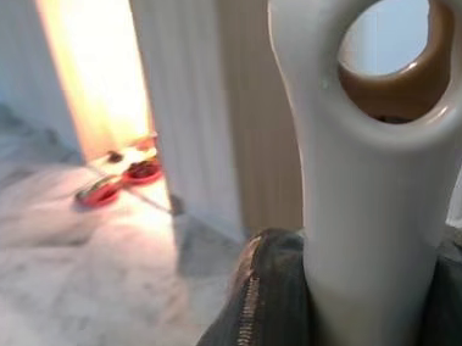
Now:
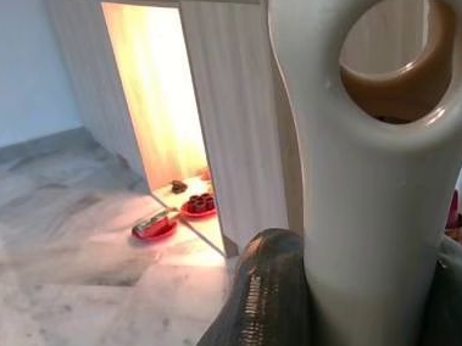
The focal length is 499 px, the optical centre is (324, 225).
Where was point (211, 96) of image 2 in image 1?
[157, 61]
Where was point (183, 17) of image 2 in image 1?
out of view
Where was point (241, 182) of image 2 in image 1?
[189, 139]
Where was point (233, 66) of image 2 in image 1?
[181, 31]
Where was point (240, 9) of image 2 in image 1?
out of view
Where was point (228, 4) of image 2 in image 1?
out of view
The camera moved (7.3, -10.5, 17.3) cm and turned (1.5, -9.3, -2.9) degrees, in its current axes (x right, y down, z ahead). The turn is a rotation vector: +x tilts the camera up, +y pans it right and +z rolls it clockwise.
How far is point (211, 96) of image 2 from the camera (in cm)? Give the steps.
In image 1: (157, 61)
Lens distortion: small
Corrected for the turn = (157, 61) rotated by (-1.5, 9.3, 2.9) degrees = (252, 75)
Shift in x = 252 − 211 = 41 px
Pixels from centre = 252 − 324 = -72 px
Depth = (focal length × move right − pixels from centre × move ahead) / shift = (499 × 7.3 − (-72) × 17.3) / 41 = (3642.7 − (-1245.6)) / 41 = 4888.3 / 41 = 119.2 cm
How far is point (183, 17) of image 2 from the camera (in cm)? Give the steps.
In image 1: out of view, so can't triangulate
Depth by eye ≈ 116.3 cm
